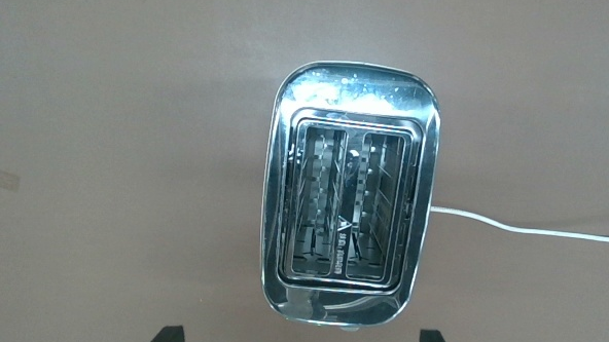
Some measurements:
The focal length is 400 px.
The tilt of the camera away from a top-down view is 8 degrees.
